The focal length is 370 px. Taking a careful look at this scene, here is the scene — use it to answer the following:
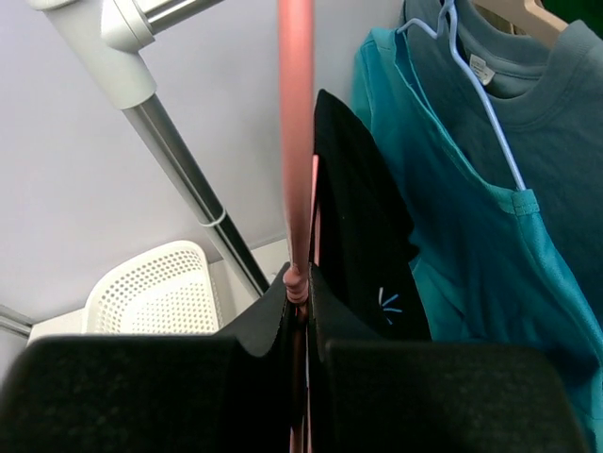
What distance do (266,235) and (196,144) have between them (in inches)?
9.81

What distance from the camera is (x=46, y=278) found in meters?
0.69

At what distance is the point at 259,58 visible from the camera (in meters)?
0.47

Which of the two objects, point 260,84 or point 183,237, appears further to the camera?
point 183,237

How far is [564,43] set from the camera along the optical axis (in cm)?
21.7

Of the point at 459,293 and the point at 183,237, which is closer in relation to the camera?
the point at 459,293

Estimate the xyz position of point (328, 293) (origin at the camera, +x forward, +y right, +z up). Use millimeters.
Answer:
(112, 7, -20)

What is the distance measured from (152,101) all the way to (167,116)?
0.01 meters

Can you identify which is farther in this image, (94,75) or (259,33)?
(259,33)

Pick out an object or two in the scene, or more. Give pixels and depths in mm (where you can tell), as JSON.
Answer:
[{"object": "black t-shirt", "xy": [363, 217]}, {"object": "pink hanger", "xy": [297, 142]}, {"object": "pole", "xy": [193, 189], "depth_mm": 237}]

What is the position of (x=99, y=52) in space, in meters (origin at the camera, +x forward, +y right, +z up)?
(0.164, -0.093, 0.080)

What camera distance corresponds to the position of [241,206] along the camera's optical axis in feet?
2.17

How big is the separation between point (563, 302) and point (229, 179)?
50.3 centimetres

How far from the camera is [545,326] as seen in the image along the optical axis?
238mm

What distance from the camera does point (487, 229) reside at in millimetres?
274

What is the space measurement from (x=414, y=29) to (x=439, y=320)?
37.2 centimetres

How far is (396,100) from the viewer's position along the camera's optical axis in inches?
15.76

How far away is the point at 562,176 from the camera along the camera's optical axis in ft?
0.86
